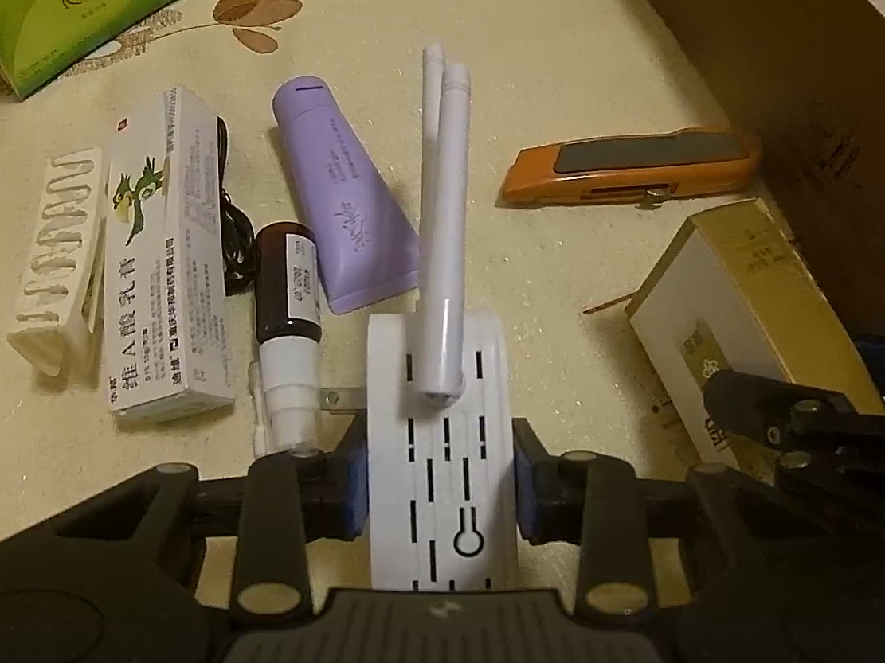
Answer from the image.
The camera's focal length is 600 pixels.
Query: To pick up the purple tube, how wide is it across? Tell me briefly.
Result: About 0.034 metres, judging by the image.
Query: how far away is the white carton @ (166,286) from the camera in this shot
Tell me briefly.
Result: 0.181 metres.
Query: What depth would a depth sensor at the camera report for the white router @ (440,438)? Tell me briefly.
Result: 0.128 metres.
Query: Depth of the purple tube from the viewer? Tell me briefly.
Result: Roughly 0.229 metres.
